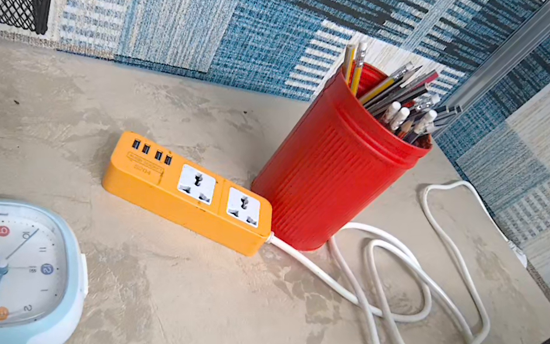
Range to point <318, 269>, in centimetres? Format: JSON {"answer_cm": 39.8}
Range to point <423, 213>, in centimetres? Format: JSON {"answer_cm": 62.0}
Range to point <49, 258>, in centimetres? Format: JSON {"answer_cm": 23.2}
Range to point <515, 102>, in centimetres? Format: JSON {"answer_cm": 84.9}
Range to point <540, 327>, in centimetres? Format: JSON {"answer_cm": 58.9}
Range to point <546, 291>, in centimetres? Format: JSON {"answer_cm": 76.4}
